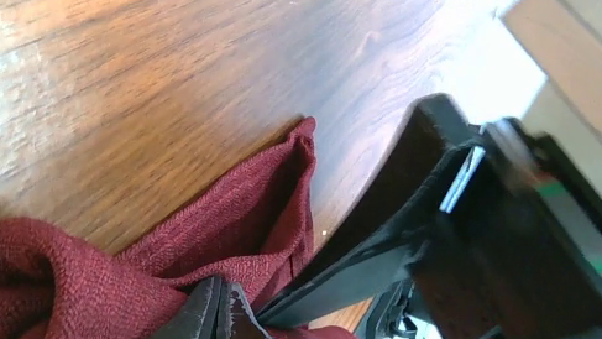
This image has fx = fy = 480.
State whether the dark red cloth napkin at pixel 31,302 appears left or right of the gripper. left
